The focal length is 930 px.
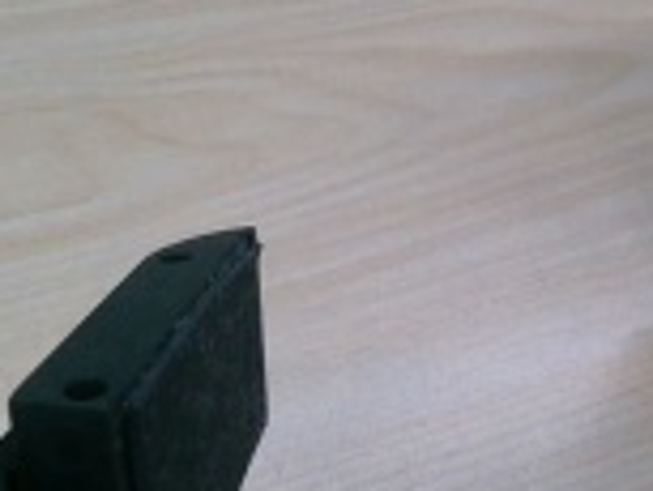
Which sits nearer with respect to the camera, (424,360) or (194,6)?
(424,360)

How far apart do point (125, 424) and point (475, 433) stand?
0.092 m

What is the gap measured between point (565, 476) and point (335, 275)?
57mm

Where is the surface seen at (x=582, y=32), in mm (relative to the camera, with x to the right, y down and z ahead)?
(64, -53, 227)

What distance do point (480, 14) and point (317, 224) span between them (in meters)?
0.080

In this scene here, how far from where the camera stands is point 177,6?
22.9 centimetres

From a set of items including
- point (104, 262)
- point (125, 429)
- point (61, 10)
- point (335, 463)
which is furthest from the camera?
point (61, 10)

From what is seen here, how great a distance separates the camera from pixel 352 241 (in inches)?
7.18

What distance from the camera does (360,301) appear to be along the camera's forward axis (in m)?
0.173

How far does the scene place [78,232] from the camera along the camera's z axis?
0.601 feet

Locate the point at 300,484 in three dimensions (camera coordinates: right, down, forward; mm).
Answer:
(-4, 38, 149)

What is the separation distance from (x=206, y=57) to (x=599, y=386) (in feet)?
0.377

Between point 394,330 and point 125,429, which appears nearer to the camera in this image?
point 125,429

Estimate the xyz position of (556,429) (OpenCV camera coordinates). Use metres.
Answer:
(0.040, 0.032, 0.155)

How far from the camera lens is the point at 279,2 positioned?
23.1 centimetres

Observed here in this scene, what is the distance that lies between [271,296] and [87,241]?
36 millimetres

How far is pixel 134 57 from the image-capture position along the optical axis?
21.6cm

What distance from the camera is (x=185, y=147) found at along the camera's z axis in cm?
19.9

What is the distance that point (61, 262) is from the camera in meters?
0.179

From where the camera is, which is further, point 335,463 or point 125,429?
point 335,463

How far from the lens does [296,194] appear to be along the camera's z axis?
19.0 centimetres

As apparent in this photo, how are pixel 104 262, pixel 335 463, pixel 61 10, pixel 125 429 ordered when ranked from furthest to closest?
pixel 61 10
pixel 104 262
pixel 335 463
pixel 125 429

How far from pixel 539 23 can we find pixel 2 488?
0.620 ft
